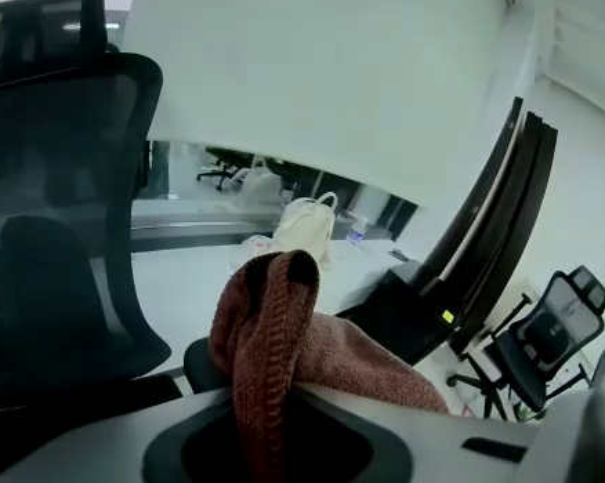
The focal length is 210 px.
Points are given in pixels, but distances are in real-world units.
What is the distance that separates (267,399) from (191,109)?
55.3cm

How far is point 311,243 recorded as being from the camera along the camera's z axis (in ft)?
2.768

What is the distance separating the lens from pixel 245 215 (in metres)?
0.966

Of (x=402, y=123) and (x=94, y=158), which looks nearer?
(x=94, y=158)

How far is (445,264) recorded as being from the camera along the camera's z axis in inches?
60.59

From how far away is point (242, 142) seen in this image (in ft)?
1.716

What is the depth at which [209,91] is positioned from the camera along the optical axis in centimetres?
41.2

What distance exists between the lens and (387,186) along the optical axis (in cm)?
99.2

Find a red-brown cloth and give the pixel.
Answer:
(283,324)

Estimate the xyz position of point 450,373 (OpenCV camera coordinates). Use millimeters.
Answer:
(1161, 918, 1234)

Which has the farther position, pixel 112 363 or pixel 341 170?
pixel 341 170

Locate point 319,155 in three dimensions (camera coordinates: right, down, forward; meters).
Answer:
(0.059, -0.281, 0.681)

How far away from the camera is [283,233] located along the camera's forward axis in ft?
2.601

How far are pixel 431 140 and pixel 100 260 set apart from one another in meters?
1.410

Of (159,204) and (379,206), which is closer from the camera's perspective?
(159,204)

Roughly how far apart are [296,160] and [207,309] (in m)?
0.512

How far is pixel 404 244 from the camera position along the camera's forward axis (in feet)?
5.678

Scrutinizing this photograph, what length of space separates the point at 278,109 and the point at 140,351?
2.153 feet
